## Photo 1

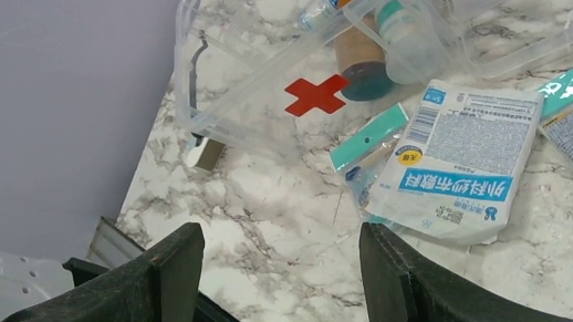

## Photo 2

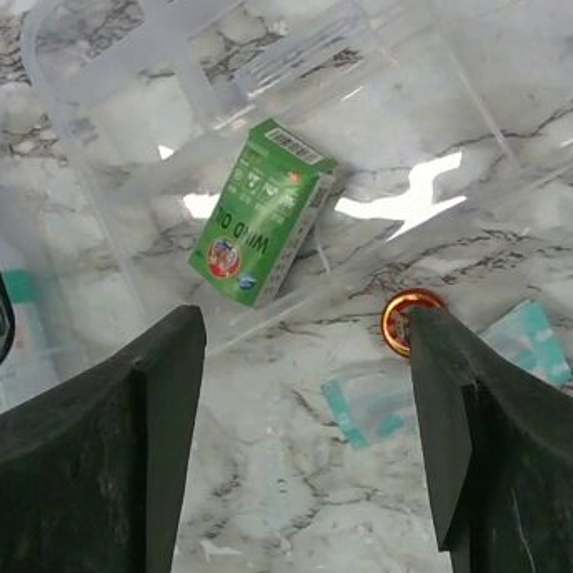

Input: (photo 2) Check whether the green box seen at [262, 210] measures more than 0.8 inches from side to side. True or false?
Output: True.
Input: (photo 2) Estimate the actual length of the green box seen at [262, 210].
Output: 2.5 inches.
